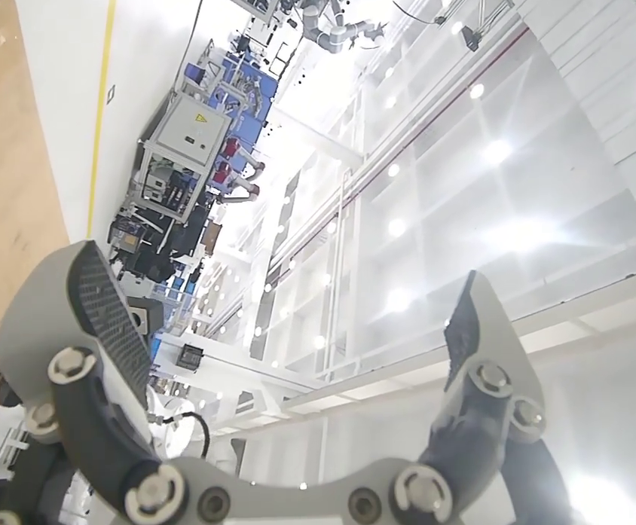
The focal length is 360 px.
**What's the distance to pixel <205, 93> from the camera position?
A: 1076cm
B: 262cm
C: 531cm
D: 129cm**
C

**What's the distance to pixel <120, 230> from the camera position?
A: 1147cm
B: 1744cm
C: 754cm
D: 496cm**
D

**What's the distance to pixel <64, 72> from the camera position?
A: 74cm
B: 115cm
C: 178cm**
C

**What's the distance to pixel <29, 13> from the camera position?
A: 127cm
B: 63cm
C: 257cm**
A

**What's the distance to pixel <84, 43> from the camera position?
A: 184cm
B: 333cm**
A

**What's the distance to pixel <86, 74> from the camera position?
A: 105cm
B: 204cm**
B

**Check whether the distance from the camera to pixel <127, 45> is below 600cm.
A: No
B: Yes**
B

